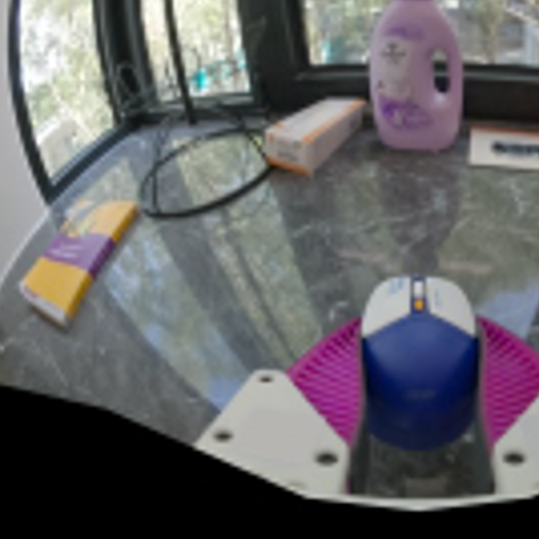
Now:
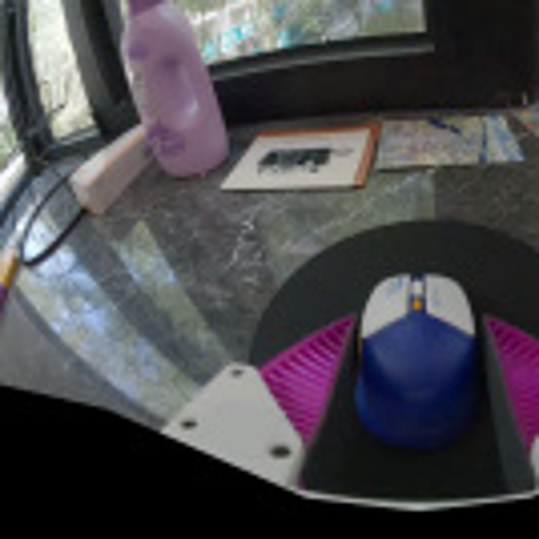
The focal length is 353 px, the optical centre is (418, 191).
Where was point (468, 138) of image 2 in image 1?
out of view
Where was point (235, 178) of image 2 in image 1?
[477, 157]
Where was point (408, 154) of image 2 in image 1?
out of view
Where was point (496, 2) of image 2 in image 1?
out of view
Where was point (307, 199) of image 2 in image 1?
out of view
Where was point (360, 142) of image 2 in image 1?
out of view
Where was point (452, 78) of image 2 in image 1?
out of view
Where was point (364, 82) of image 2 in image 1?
out of view
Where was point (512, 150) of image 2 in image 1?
out of view
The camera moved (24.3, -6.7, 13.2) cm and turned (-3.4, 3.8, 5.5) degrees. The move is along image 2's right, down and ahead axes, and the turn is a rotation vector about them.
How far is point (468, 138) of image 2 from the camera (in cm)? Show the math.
Match in image 1: out of view, so can't triangulate
Depth ≈ 38.1 cm
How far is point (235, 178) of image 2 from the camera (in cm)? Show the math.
Match in image 1: (477, 157)
Lens distortion: too large to triangulate
Depth ≈ 34.9 cm
